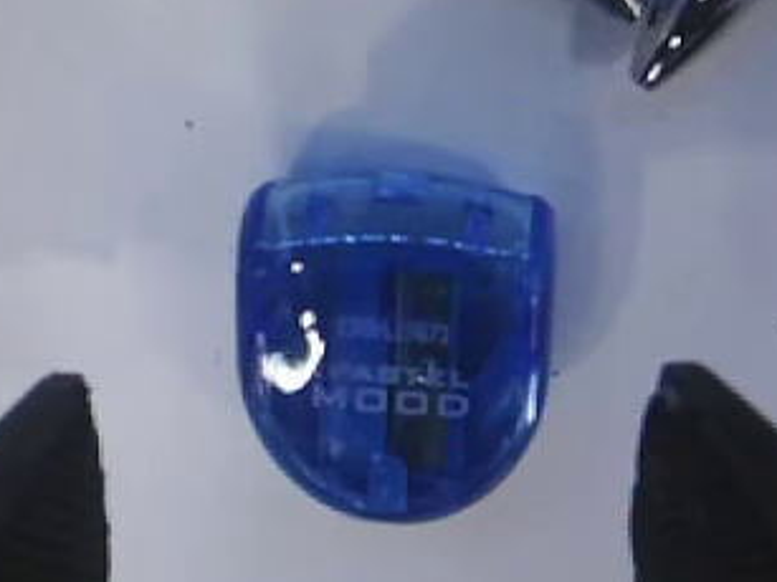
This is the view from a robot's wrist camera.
For the blue sharpener @ (396, 342), the width is 1.4 inches.
